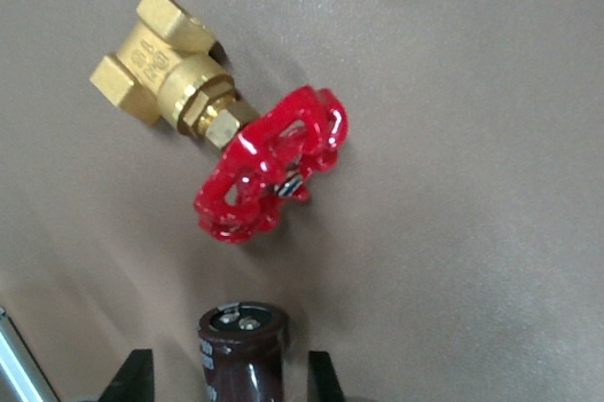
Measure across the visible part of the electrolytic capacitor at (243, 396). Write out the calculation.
True size ≈ 2.4 cm
Opposite edges: (208, 397), (283, 395)
Apparent size = √((283 - 208)² + (397 - 395)²) = 75 px
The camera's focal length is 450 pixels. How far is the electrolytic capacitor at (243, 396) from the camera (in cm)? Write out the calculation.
Distance = focal length × true size / apparent size = 450 × 2.4 / 75 = 14.4 cm
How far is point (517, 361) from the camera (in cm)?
15.4
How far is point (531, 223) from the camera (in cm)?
14.3
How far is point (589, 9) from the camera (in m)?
0.127
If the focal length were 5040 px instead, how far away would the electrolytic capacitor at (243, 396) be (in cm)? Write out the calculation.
Distance = focal length × true size / apparent size = 5040 × 2.4 / 75 = 161.3 cm
